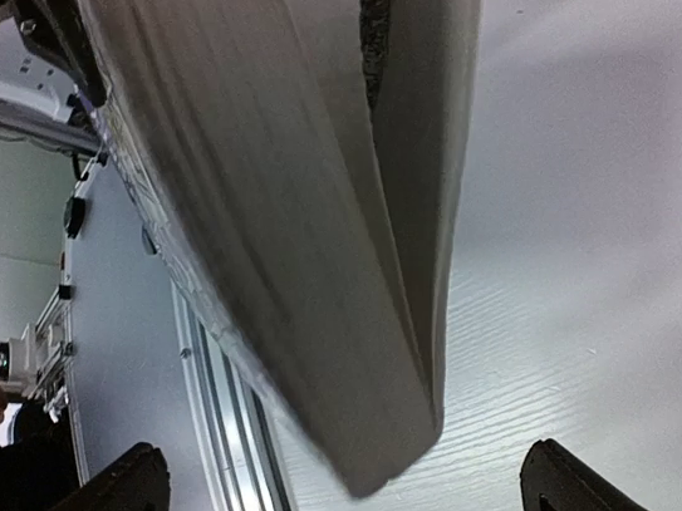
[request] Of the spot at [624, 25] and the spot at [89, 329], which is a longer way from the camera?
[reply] The spot at [89, 329] is deeper.
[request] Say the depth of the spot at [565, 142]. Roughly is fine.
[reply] About 22 centimetres from the camera.
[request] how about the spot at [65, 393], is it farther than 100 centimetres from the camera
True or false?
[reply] false
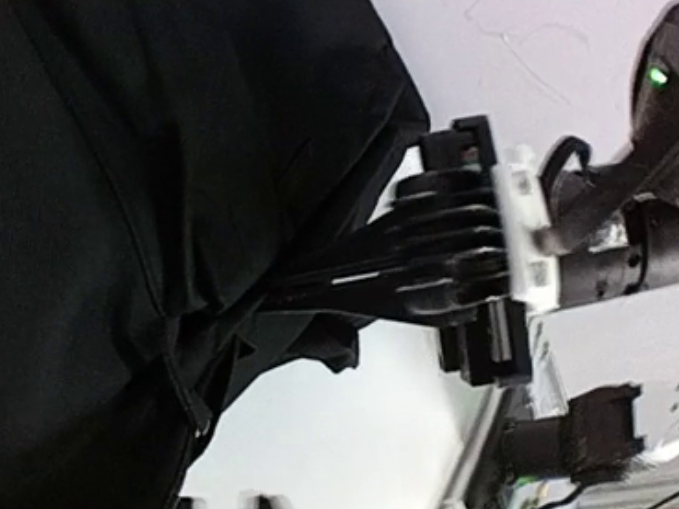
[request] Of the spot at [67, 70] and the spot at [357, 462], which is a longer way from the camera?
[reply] The spot at [357, 462] is deeper.
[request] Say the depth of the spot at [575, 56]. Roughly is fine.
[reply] About 57 centimetres from the camera.
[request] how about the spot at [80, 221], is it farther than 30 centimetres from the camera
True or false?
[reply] false
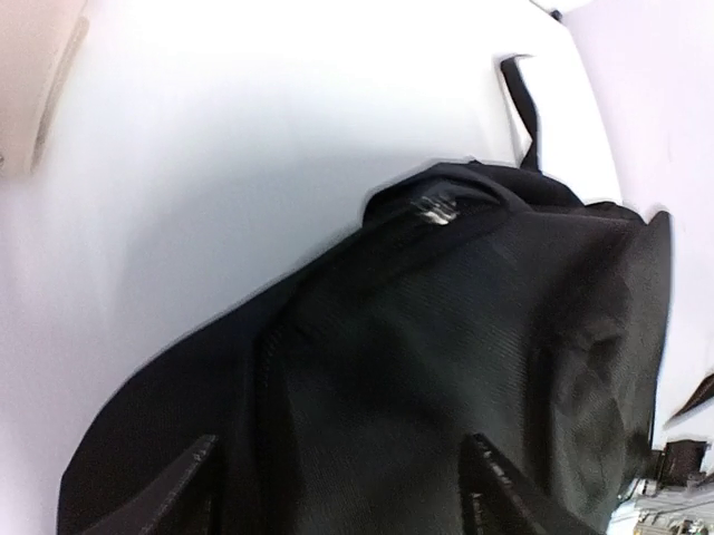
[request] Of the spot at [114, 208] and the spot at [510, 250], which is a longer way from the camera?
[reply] The spot at [114, 208] is deeper.
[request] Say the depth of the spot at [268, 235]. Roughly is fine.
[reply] About 17 centimetres from the camera.
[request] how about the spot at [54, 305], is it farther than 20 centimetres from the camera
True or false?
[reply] false
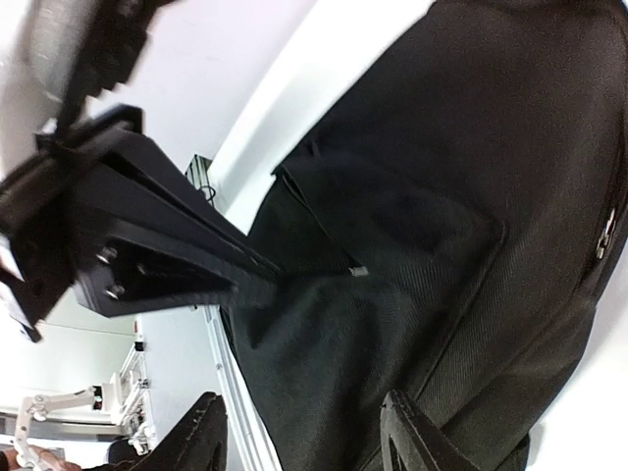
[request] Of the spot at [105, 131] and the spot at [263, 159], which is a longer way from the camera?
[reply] The spot at [263, 159] is deeper.
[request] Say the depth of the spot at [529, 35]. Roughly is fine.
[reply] About 19 centimetres from the camera.
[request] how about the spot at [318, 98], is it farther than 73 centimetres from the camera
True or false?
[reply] false
